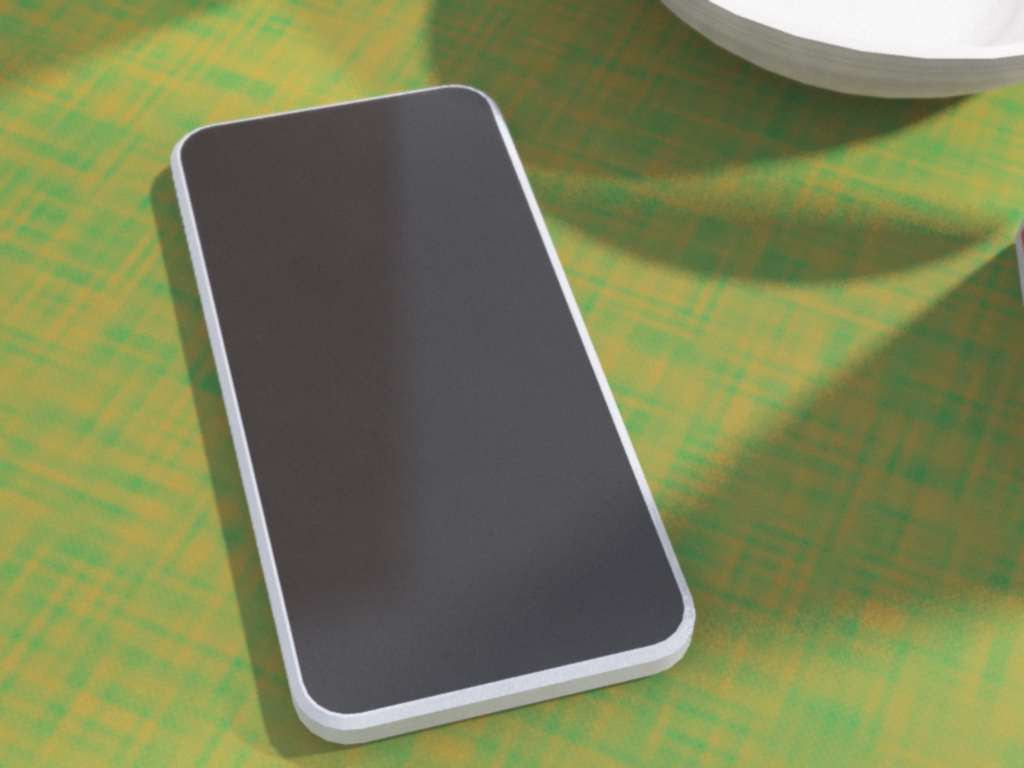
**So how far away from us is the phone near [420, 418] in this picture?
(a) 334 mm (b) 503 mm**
(a) 334 mm

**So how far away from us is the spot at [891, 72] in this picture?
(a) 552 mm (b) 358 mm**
(b) 358 mm

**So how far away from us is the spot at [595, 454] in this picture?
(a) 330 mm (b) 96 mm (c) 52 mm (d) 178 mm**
(a) 330 mm

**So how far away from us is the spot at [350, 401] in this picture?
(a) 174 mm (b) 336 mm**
(b) 336 mm

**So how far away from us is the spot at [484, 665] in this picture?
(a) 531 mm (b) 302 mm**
(b) 302 mm

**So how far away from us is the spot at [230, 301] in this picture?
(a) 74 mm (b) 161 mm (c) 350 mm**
(c) 350 mm

